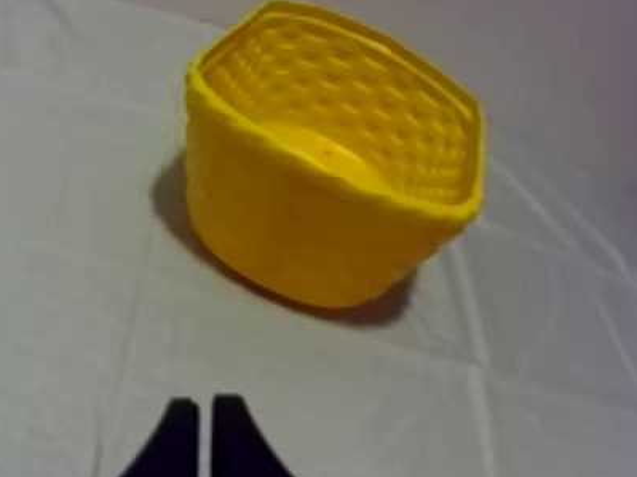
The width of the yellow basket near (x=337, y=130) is 0.164 m.
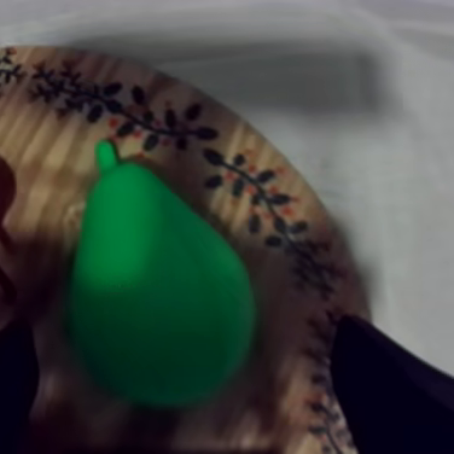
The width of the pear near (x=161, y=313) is 0.056 m.
